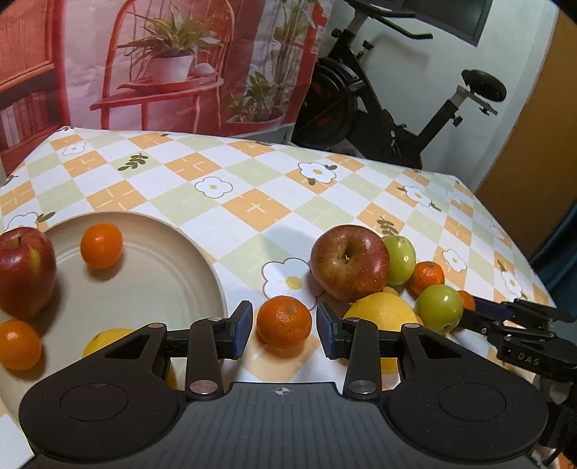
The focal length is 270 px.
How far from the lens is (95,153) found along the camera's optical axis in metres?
0.30

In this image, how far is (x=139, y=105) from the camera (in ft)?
2.03

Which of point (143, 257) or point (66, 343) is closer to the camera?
point (66, 343)

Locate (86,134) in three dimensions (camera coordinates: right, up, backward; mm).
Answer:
(-335, 186, -341)

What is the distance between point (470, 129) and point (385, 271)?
137.1 centimetres

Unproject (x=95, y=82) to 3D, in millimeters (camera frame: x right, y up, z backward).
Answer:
(-473, 406, -461)

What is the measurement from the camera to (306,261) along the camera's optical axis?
0.833ft

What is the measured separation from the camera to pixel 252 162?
0.36m

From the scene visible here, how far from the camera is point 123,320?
0.542 ft

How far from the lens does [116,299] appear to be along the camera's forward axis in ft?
0.57

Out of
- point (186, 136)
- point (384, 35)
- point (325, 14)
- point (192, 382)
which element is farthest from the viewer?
point (384, 35)

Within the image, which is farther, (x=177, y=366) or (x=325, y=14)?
(x=325, y=14)

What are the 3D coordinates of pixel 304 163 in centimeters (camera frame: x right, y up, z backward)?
(3.2, 12.1, -39.3)

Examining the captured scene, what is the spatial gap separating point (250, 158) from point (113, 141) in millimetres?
221

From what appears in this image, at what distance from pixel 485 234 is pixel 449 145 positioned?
1.06 m

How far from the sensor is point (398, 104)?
4.029ft

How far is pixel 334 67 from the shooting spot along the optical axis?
108.2 cm

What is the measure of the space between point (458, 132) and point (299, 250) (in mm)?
1359

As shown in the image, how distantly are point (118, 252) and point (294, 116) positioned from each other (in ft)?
4.07

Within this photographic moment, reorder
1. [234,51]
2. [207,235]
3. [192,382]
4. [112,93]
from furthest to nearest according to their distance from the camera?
[234,51]
[112,93]
[207,235]
[192,382]

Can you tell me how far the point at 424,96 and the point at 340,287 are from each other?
1401mm

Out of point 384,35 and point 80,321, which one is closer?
point 80,321

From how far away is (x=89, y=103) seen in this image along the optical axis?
0.49 metres
